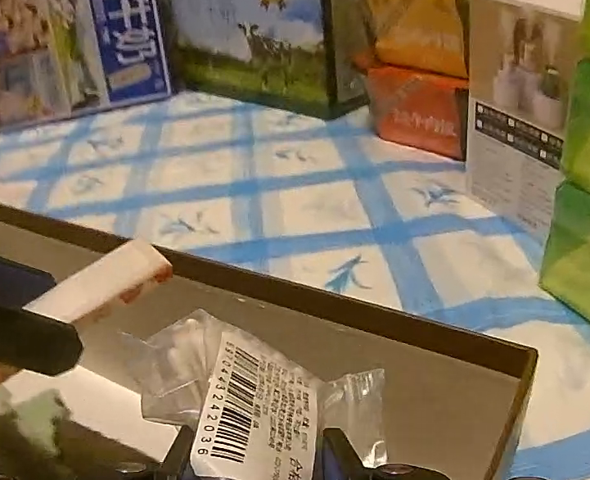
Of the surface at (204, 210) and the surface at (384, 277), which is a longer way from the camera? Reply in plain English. Probably the surface at (204, 210).
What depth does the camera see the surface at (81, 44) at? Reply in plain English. Roughly 77.2 cm from the viewpoint.
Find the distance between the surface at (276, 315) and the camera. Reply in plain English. I'd estimate 24.0 cm.
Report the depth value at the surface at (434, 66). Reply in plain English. About 55.7 cm from the camera.
